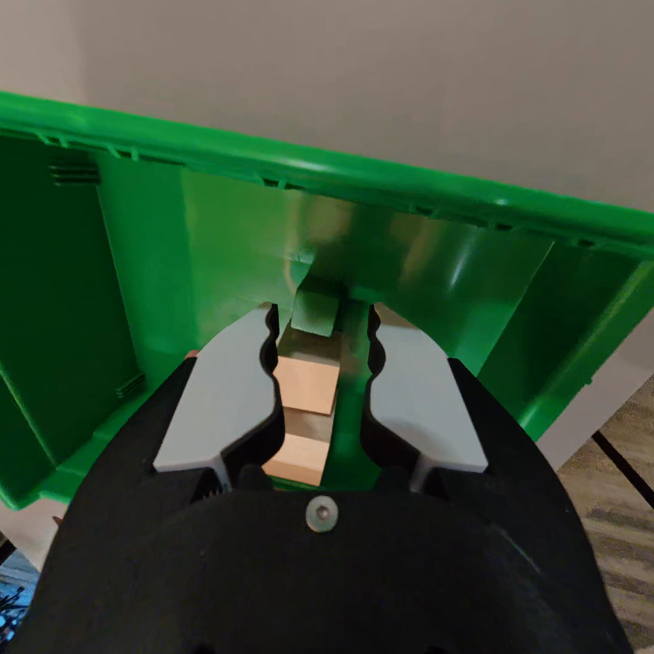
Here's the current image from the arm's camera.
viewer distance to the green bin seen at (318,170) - 6 centimeters
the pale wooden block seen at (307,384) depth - 16 centimeters
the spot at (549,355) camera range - 14 centimeters
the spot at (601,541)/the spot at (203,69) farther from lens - The spot at (601,541)
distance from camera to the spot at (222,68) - 13 centimeters
